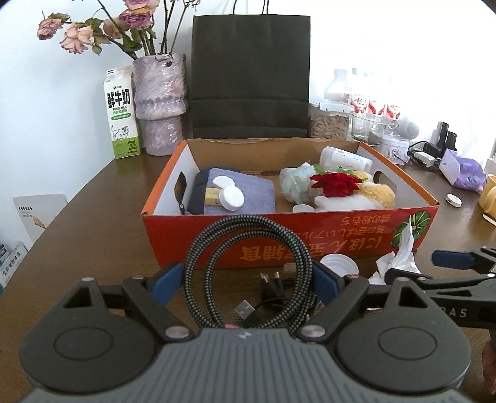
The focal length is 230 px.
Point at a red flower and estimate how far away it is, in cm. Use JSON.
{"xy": [335, 183], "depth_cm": 26.4}
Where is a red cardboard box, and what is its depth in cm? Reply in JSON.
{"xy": [310, 236], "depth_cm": 20.9}
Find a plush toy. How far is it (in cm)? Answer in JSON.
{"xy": [372, 192], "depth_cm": 25.4}
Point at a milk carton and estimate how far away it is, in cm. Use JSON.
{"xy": [121, 115], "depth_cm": 47.1}
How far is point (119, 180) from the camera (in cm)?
41.9
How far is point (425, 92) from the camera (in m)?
0.511
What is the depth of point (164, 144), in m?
0.504
